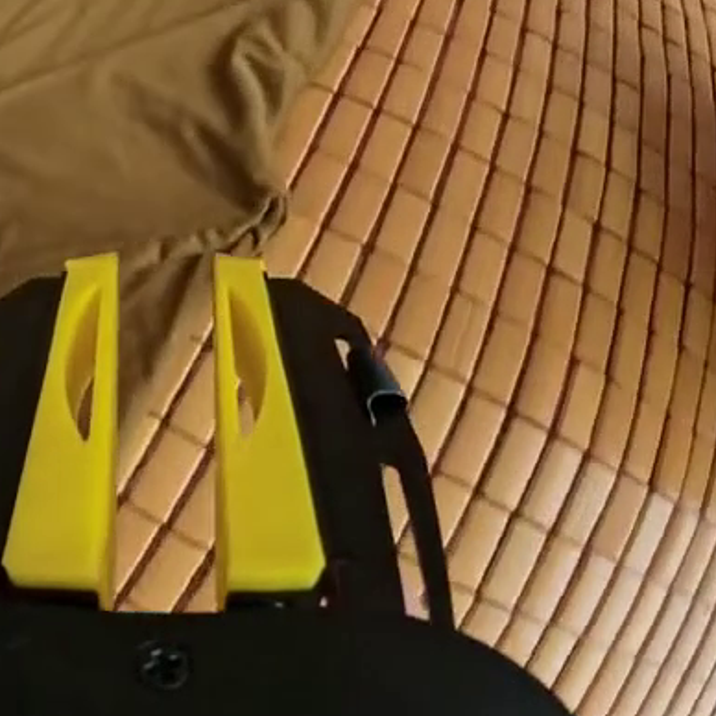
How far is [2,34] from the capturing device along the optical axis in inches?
8.79

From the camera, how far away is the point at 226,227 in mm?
226

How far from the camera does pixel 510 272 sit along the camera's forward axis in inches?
10.19

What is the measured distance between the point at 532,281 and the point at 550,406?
0.060 m

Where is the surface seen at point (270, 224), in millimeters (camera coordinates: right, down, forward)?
(-39, -61, 232)

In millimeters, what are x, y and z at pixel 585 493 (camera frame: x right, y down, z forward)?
(112, 66, 249)

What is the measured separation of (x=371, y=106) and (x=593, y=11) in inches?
7.99

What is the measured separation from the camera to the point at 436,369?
241mm

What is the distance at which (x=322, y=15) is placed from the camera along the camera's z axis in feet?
0.849

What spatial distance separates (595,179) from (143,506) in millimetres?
286

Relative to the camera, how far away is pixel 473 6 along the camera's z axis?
11.28 inches

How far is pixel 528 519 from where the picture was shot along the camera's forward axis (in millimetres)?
241

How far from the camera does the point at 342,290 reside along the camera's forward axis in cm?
23.8

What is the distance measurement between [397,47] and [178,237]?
0.560ft

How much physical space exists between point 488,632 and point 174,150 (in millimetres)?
275

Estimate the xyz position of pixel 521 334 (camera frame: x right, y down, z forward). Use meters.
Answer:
(0.079, -0.009, 0.254)

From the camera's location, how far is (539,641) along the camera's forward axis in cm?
23.5

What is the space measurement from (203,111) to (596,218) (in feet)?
0.724
